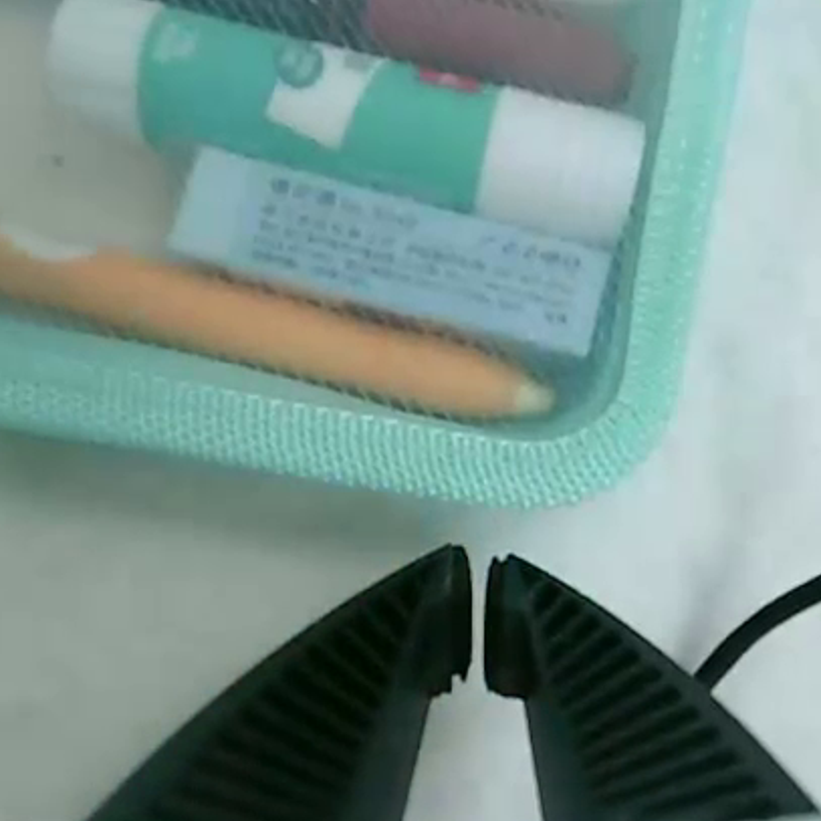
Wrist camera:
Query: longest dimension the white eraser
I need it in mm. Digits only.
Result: 76
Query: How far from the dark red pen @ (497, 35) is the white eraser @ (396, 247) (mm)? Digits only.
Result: 47
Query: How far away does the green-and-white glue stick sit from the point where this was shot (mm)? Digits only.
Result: 159
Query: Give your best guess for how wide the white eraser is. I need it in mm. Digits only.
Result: 21
